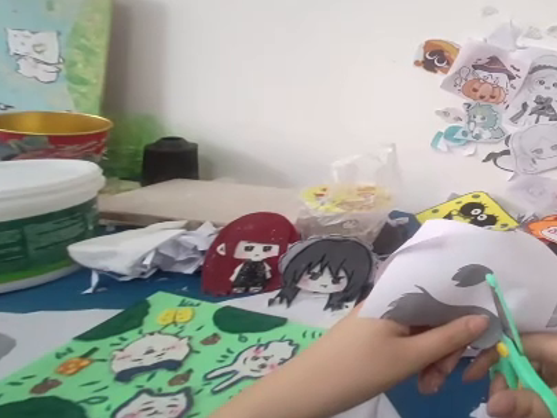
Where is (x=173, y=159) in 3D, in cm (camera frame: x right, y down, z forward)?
(-13.9, -10.2, 81.4)

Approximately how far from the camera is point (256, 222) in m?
0.573

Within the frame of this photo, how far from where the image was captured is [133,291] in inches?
22.24

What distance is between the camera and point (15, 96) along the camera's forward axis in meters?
0.927

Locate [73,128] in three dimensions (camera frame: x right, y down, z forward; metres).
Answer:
(-0.246, -0.155, 0.796)

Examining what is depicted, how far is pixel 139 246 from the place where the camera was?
56.6cm

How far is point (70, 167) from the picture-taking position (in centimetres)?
59.6

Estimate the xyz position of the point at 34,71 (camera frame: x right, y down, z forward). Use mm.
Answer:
(-327, -282, 885)

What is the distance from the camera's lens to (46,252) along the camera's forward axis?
0.587 metres

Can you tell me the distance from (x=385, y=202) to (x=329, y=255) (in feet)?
0.283

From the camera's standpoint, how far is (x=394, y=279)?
0.277 metres

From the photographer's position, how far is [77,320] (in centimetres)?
53.1

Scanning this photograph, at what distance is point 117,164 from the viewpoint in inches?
35.39
